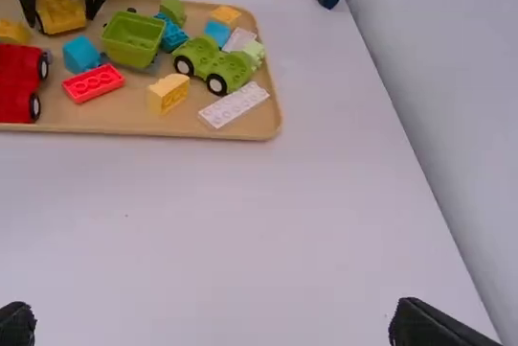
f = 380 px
Vertical misalignment, gripper frame, to the blue block located at 80,55: how much and which way?
18 millimeters up.
